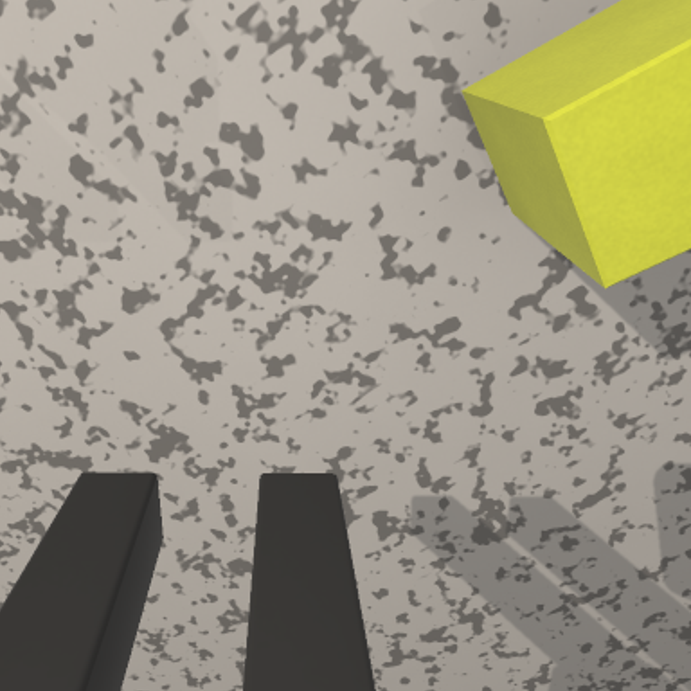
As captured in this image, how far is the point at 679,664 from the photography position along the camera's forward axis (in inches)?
8.06

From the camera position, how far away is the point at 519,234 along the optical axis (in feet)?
0.428

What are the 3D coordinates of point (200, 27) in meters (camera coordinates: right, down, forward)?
(-0.027, -0.059, 0.105)

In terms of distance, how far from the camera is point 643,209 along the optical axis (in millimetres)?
86

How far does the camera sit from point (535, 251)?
0.435 ft

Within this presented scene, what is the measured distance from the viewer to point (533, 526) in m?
0.172

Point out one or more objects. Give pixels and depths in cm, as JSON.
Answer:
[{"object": "block", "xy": [652, 114], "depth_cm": 8.0}]

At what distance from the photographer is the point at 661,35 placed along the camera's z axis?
0.083 m

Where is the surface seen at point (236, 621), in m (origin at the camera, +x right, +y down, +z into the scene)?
(-0.034, 0.084, 0.182)

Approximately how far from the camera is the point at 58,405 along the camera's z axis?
14.1cm

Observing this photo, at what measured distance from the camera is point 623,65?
0.080 metres
